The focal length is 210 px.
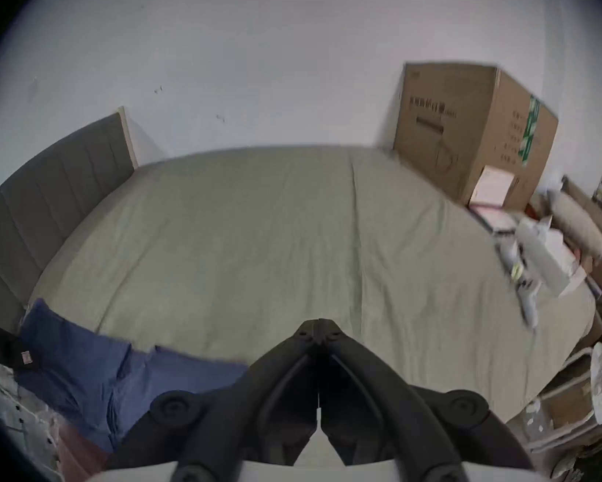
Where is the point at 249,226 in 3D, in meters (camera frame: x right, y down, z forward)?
(-0.118, -0.032, 0.468)

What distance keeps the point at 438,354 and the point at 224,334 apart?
322mm

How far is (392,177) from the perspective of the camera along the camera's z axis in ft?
2.252

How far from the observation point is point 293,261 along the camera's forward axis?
389mm

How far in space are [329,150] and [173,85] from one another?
86.5cm

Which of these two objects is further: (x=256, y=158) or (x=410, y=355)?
(x=256, y=158)

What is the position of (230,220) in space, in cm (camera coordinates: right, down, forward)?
(-17.2, -5.0, 49.0)

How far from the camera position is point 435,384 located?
20.3cm

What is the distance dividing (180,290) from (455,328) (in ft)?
1.583

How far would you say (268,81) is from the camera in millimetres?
777

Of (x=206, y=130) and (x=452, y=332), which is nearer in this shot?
(x=452, y=332)

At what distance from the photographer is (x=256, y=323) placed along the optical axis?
0.294 meters

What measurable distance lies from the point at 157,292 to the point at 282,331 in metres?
0.249

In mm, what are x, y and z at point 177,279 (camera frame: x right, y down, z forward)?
(-237, 74, 353)

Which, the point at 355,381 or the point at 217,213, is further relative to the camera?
the point at 217,213

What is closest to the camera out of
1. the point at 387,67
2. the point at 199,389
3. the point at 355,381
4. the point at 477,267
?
the point at 355,381

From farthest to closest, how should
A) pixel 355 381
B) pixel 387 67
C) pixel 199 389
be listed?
pixel 387 67, pixel 199 389, pixel 355 381

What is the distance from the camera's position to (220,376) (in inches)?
9.05

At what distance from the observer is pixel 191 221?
492mm

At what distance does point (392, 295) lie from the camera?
0.323m

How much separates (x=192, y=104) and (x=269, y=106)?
40.0 centimetres

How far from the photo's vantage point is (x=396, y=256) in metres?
0.391

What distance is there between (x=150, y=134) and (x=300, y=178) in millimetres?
939
